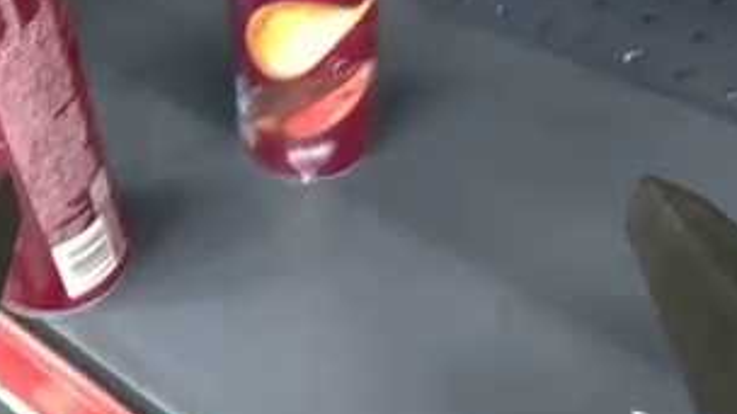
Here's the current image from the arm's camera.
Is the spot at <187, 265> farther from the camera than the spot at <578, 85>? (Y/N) N
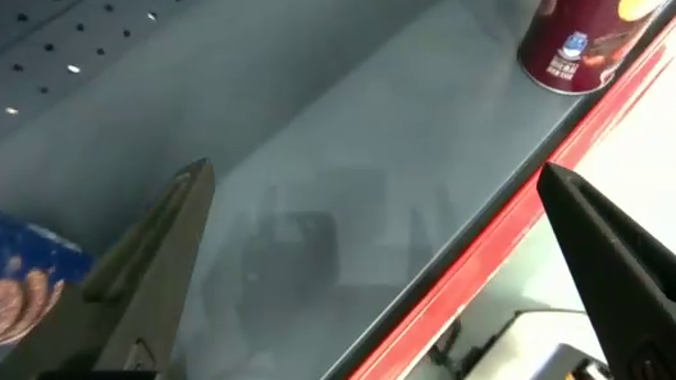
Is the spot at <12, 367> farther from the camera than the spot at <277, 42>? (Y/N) N
